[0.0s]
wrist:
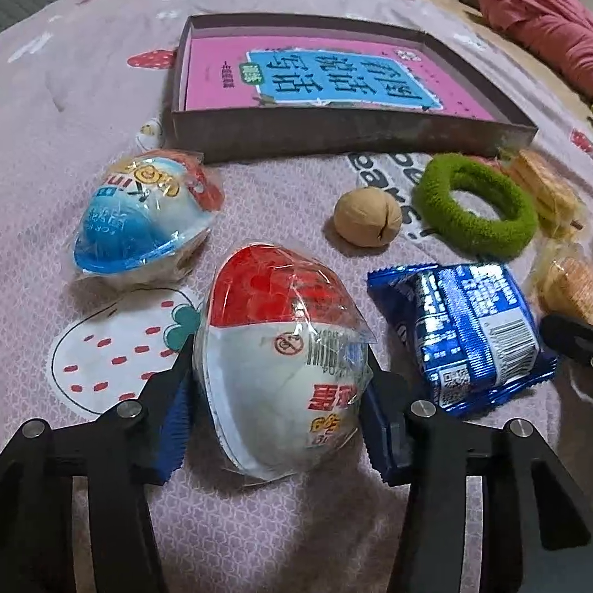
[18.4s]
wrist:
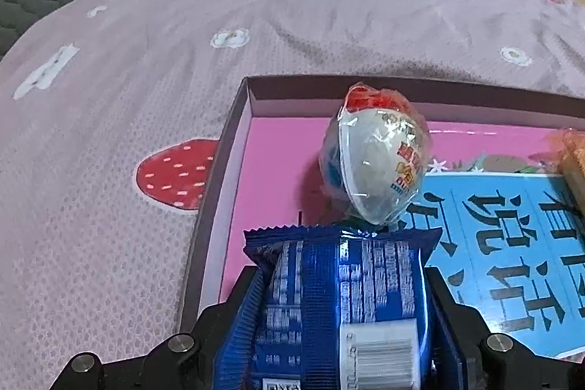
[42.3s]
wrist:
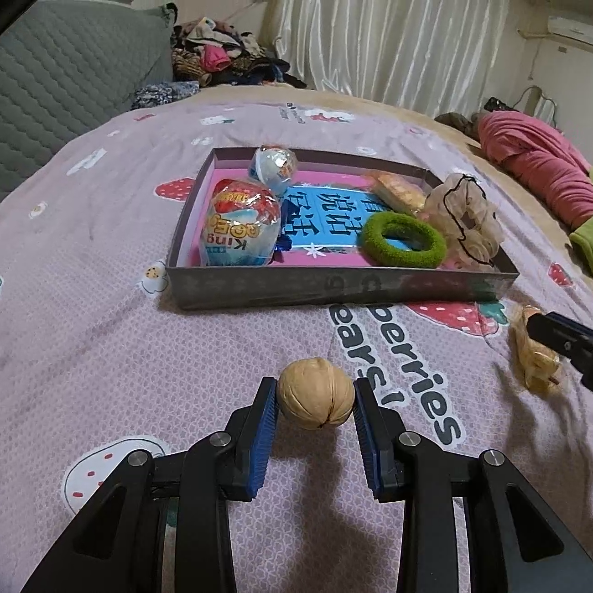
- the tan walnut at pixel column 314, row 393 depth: 0.101 m
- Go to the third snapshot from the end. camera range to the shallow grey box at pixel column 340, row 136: 0.210 m
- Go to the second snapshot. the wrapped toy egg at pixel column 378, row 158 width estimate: 0.050 m
